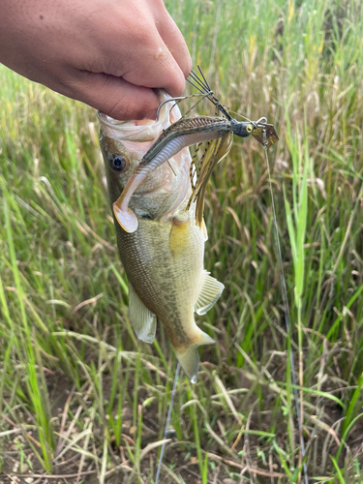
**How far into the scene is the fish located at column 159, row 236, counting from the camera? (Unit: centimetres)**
41.3cm

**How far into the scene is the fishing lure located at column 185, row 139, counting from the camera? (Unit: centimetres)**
33.6cm

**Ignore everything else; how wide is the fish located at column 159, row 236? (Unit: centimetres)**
6.6cm

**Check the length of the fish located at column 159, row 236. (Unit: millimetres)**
195mm

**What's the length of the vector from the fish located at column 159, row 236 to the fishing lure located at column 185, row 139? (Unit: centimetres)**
9.8cm

